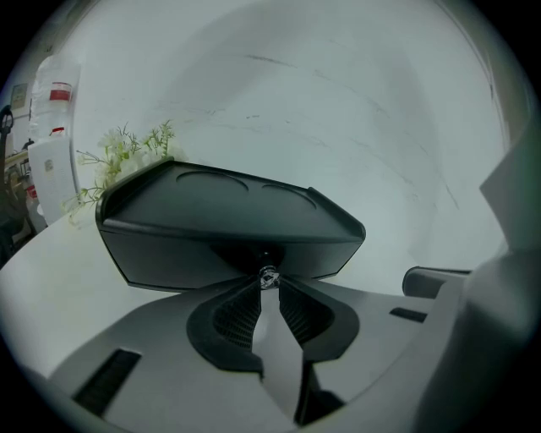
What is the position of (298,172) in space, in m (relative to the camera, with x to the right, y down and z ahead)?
(0.057, -0.087, 0.244)

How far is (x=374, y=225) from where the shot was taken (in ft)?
0.939

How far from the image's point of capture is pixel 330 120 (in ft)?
0.635

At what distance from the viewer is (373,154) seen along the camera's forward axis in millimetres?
211

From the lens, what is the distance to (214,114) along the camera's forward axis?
199 mm

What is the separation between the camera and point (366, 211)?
27.1 cm

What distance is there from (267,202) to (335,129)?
207 mm

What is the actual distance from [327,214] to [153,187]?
19.5 cm

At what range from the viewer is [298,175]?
0.811 feet

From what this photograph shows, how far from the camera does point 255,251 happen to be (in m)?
0.097

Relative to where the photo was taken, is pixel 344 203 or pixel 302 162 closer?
pixel 302 162

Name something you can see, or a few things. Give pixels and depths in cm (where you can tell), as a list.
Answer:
- small metal drawer knob (267, 276): 10.0 cm
- green plant (127, 152)

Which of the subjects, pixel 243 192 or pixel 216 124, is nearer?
pixel 243 192

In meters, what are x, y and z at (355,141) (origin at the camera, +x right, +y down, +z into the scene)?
(0.170, -0.147, 0.205)

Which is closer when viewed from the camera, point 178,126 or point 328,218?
point 328,218

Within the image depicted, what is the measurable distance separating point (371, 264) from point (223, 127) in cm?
56.6

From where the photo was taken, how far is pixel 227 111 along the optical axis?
196mm

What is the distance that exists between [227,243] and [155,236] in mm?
53
